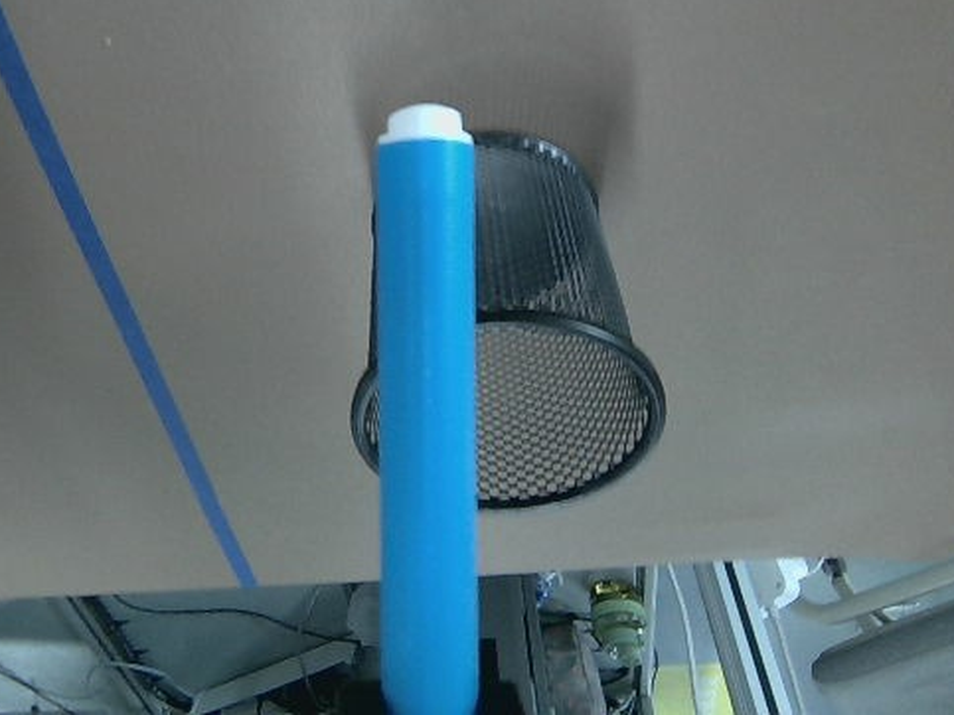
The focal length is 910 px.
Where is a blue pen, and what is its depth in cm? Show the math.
Position in the image: (423, 226)
Opposite edges: (380, 410), (473, 409)
Size in the image = sqrt((473 - 380)**2 + (410 - 409)**2) = 93 px
True size ~ 1.3 cm
Depth = focal length * true size / size in the image = 910 * 1.3 / 93 = 12.7 cm
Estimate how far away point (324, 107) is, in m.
0.311
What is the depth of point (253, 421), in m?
0.417
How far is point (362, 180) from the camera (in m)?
0.329
